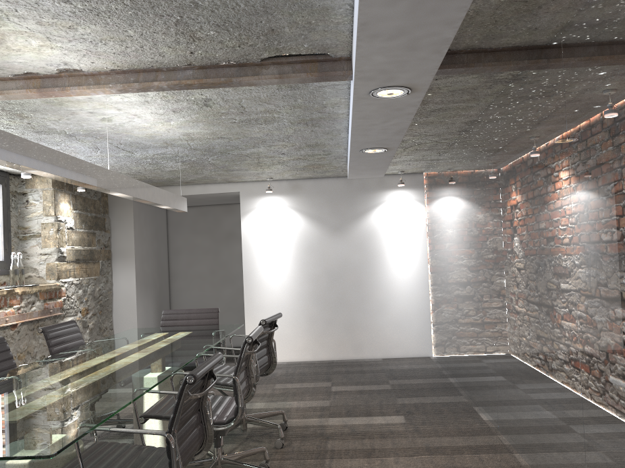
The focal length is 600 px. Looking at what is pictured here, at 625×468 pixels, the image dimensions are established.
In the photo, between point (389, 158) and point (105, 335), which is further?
point (105, 335)

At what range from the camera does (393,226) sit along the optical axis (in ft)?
23.0

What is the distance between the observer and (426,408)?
15.3 feet

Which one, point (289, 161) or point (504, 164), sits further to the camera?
point (289, 161)

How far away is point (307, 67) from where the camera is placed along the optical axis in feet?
9.33

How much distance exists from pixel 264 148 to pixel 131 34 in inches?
103

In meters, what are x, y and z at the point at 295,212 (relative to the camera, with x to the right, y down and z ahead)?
(-0.20, -0.25, 7.08)

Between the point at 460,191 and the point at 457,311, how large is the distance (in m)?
1.10

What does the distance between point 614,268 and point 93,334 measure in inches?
222

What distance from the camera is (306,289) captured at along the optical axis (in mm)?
7039

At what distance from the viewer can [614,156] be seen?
213cm

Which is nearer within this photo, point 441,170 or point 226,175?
point 441,170

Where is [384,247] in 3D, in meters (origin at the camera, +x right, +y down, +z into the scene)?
(0.84, 0.16, 7.01)

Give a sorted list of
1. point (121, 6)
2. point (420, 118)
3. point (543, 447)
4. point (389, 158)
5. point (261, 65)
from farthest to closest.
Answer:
1. point (389, 158)
2. point (420, 118)
3. point (543, 447)
4. point (261, 65)
5. point (121, 6)

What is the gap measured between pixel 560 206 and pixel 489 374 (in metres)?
1.86

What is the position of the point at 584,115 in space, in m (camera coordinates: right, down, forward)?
(1.08, -0.47, 2.38)

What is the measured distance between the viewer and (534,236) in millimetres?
3064

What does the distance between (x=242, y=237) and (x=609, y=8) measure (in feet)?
17.7

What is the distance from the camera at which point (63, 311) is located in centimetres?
586

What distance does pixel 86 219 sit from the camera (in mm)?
6531

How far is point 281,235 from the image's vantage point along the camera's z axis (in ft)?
23.2

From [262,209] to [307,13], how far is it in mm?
4871

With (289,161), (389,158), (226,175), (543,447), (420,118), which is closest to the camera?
(543,447)
